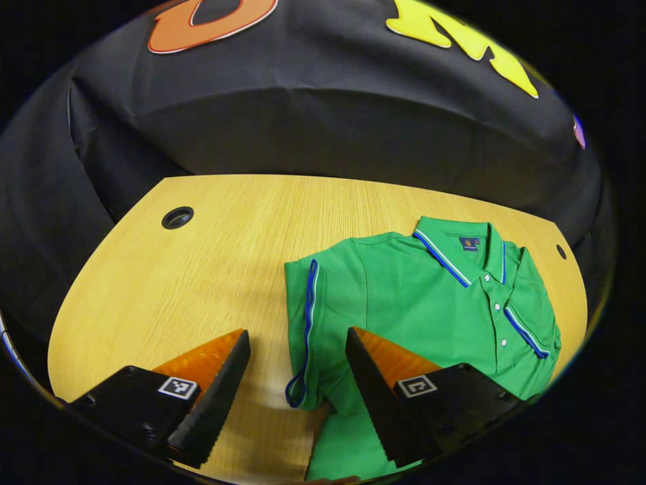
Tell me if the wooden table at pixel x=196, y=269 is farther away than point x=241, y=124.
no

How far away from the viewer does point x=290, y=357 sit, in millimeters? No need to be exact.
149 mm, roughly.

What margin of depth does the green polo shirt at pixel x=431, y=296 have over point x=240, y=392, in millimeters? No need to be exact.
Approximately 77 mm.

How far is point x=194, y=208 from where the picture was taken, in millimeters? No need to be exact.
Maybe 278 mm.

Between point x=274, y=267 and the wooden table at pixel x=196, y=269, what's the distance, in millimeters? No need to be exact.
Close to 88 mm.

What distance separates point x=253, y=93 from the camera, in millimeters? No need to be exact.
The depth is 228 mm.

